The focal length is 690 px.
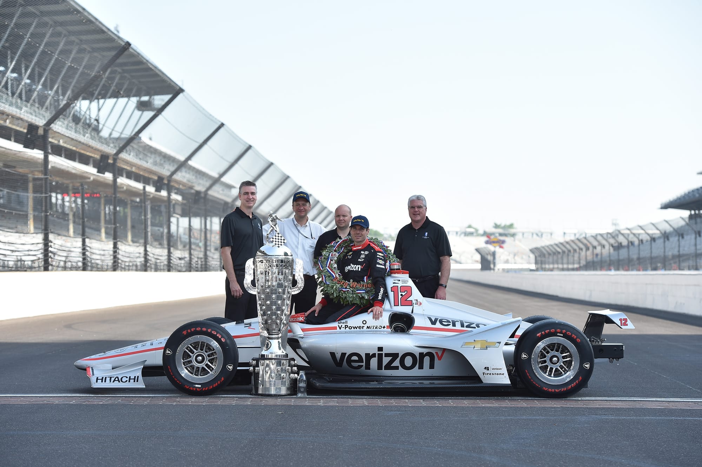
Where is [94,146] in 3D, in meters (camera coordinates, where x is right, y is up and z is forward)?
(-5.90, 2.00, 15.90)

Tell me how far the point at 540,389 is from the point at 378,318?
1.45 metres

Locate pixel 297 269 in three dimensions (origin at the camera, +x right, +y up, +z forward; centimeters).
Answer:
(-46, -31, 593)

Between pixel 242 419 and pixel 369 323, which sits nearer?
pixel 242 419

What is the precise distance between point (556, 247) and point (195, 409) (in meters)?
42.1

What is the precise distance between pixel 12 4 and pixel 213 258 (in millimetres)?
15401

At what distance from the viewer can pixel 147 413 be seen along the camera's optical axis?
4.95m

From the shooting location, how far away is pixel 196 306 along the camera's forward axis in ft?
57.6

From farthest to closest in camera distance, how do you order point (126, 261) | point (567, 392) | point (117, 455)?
1. point (126, 261)
2. point (567, 392)
3. point (117, 455)

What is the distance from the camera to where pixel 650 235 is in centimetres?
3156

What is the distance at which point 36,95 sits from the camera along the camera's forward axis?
540 inches

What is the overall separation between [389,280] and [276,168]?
65.1ft

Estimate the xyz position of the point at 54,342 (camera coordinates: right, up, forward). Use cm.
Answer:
(-411, -152, 956)

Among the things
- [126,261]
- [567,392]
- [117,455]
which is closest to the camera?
[117,455]

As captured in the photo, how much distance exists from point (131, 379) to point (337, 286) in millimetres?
1893

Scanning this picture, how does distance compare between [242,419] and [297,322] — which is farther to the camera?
[297,322]

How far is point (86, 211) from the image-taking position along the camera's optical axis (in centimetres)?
1620

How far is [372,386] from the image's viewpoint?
5.55 metres

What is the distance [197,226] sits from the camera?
78.0 ft

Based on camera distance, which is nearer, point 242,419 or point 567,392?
point 242,419

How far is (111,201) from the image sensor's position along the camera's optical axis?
17.9 meters

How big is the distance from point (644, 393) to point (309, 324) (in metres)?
2.94

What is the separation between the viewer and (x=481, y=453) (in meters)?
3.89
